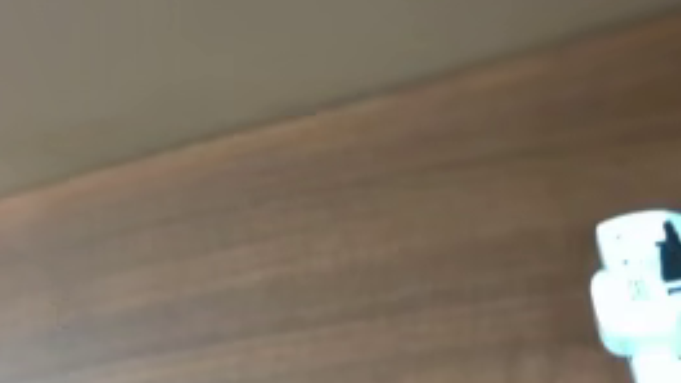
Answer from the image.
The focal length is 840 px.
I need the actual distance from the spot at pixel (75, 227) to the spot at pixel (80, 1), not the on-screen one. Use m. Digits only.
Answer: 0.215
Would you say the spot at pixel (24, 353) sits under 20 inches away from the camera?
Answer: no
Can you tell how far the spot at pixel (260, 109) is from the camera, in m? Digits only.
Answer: 0.770
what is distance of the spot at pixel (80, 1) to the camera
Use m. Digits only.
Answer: 0.669
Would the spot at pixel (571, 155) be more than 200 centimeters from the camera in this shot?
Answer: no
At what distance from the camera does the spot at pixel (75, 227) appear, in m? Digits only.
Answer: 0.764
